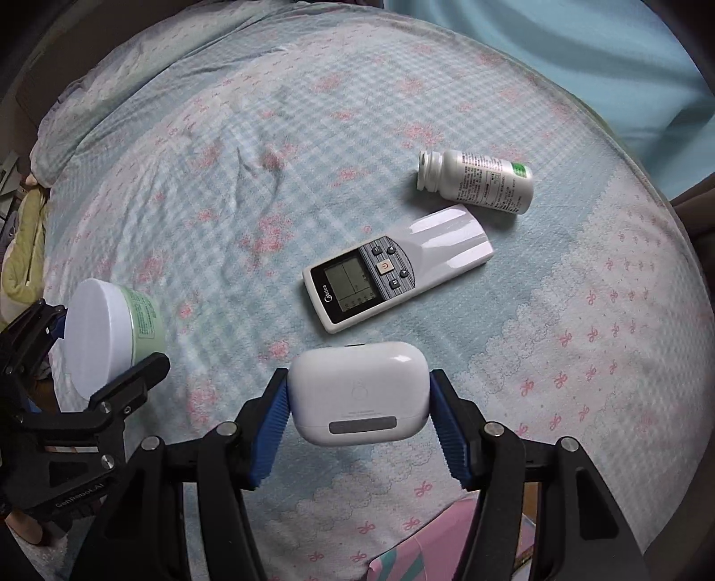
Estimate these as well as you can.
the spot at pixel (451, 336) depth estimate	21 cm
nearer the camera, the spot at pixel (523, 313) or the spot at pixel (485, 99)	the spot at pixel (523, 313)
direct distance the spot at pixel (523, 313)–the spot at pixel (451, 336)	7 cm
the spot at pixel (258, 110) vs the spot at pixel (444, 193) nearer camera	the spot at pixel (444, 193)
Euclidean the spot at pixel (485, 99)–the spot at pixel (444, 193)	22 cm
range to the spot at pixel (530, 141)	25 cm
Euclidean distance the spot at pixel (258, 110) to the spot at pixel (530, 141)	36 cm
